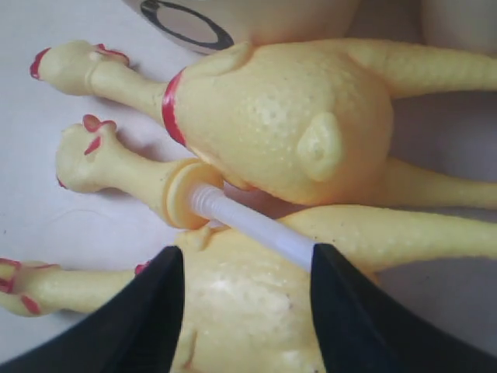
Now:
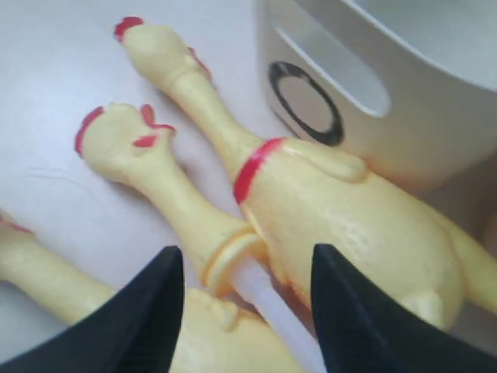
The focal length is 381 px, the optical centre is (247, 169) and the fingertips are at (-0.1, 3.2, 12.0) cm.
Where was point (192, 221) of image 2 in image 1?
[143, 184]
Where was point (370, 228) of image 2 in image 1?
[262, 96]
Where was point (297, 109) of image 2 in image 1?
[190, 36]
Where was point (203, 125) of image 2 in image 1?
[129, 102]
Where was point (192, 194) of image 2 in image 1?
[137, 163]
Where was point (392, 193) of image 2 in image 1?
[277, 52]
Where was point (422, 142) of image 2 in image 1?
out of view
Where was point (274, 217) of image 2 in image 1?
[203, 139]
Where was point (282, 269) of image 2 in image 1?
[236, 176]
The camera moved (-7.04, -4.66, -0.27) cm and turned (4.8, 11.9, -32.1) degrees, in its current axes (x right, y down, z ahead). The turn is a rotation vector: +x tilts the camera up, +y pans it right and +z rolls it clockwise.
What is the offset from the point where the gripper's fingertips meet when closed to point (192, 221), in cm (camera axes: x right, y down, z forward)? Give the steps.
Match in image 1: (143, 184)
Lens distortion: small
Corrected for the turn = (143, 184) rotated by (-4.8, -11.9, 32.1) degrees = (55, 132)
Shift in x = 55 - 192 = -137 px
Pixels from centre = 55 - 247 = -192 px
Depth = (focal length × move right - pixels from centre × move ahead) / shift = (381 × (-7.04) - (-192) × (-0.27)) / (-137) = (-2682.24 - 51.84) / (-137) = -2734.08 / (-137) = 20.0 cm
Right of the camera = (x - centre x) × depth / focal length = (192 - 247) × 20.0 / 381 = -2.9 cm
Down from the camera = (y - centre y) × depth / focal length = (221 - 169) × 20.0 / 381 = 2.7 cm
Offset = (right, down, depth) - fingertips = (-2.9, 2.7, 20.0) - (-0.1, 3.2, 12.0) = (-2.8, -0.5, 8.0) cm
Between the fingers? no
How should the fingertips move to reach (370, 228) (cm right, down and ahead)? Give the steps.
Match in image 1: (262, 96)
Lens distortion: small
Corrected for the turn = (262, 96) rotated by (-4.8, -11.9, 32.1) degrees = (214, 124)
Shift in x = 214 - 370 = -156 px
Pixels from centre = 214 - 247 = -33 px
Depth = (focal length × move right - pixels from centre × move ahead) / shift = (381 × (-7.04) - (-33) × (-0.27)) / (-156) = (-2682.24 - 8.91) / (-156) = -2691.15 / (-156) = 17.3 cm
Right of the camera = (x - centre x) × depth / focal length = (370 - 247) × 17.3 / 381 = 5.6 cm
Down from the camera = (y - centre y) × depth / focal length = (228 - 169) × 17.3 / 381 = 2.7 cm
Offset = (right, down, depth) - fingertips = (5.6, 2.7, 17.3) - (-0.1, 3.2, 12.0) = (5.7, -0.5, 5.3) cm
Between the fingers? no
